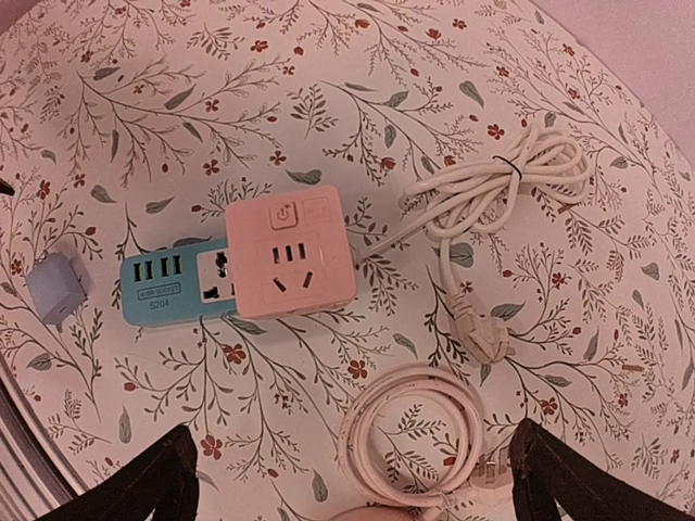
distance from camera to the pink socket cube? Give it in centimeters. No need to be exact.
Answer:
Somewhere near 18 centimeters.
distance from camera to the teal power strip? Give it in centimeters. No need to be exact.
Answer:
Somewhere near 23 centimeters.
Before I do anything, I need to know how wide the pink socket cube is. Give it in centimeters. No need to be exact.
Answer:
6 centimeters wide.
